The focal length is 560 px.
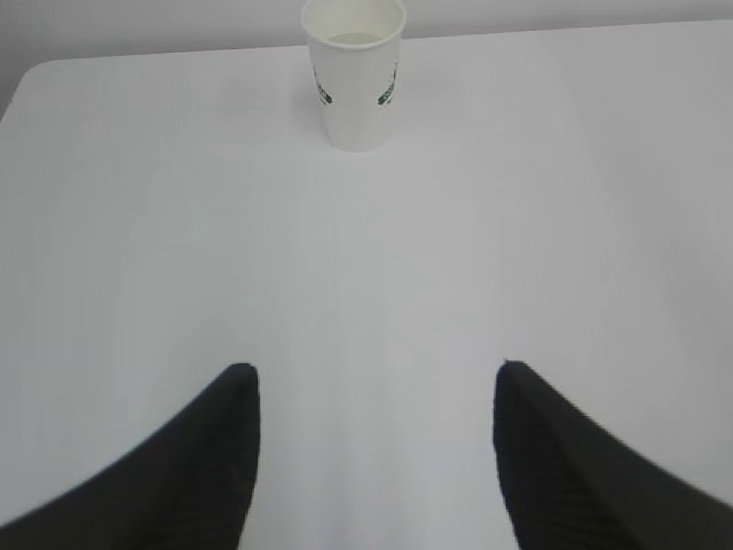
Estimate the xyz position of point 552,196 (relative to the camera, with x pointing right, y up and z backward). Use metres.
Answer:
(0.158, 0.051, -0.481)

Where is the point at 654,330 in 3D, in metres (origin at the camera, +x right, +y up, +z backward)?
(0.201, -0.052, -0.397)

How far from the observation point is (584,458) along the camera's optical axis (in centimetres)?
8.4

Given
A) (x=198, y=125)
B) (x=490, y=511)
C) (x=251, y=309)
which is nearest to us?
(x=490, y=511)

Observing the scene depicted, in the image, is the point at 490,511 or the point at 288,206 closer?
the point at 490,511

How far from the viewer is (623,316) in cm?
40.4

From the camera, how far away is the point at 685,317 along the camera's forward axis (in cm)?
40.2

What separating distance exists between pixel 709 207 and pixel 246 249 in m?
0.38

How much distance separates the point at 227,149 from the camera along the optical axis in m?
0.52

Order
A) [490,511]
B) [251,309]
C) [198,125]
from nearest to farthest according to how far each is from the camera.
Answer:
[490,511], [251,309], [198,125]

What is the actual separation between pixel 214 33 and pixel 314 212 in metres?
0.29

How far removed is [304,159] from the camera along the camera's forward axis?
514 mm

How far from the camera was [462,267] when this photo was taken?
43.5 cm

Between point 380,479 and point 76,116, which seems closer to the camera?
point 380,479

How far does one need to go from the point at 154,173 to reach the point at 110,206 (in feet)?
0.16

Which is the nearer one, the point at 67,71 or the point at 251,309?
the point at 251,309

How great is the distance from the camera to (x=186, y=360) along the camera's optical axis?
389 mm

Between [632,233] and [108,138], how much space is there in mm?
473

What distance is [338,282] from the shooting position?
1.401 feet

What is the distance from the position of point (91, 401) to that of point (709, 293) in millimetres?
438

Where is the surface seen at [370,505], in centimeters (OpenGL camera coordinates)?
(0.2, -14.4, -32.8)

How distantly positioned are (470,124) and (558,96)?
3.95 inches

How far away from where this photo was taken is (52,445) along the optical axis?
354mm
